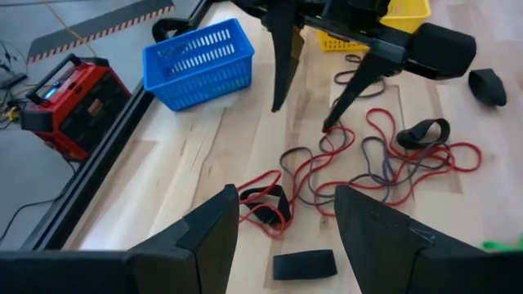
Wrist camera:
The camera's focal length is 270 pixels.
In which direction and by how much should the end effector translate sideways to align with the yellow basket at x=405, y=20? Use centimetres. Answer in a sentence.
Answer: The sideways correction needed to align the end effector with the yellow basket at x=405, y=20 is 17.4 centimeters right.
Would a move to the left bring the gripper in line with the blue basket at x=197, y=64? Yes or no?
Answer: Yes
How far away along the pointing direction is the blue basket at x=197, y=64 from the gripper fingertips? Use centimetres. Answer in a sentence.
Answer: In the gripper's forward direction, the gap from the tips to the blue basket at x=197, y=64 measures 36.2 centimeters.
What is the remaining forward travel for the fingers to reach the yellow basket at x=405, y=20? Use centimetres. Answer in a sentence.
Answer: The forward offset of the yellow basket at x=405, y=20 from the gripper's fingertips along the tool axis is 28.3 centimeters.
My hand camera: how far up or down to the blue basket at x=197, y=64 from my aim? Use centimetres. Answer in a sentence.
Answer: The tool-frame vertical offset from the gripper line to the blue basket at x=197, y=64 comes out to 3.9 centimeters up.
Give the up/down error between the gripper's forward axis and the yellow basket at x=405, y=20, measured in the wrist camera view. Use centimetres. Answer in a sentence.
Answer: According to the wrist camera, the yellow basket at x=405, y=20 sits relative to the claw's center line at 9.7 centimeters up.
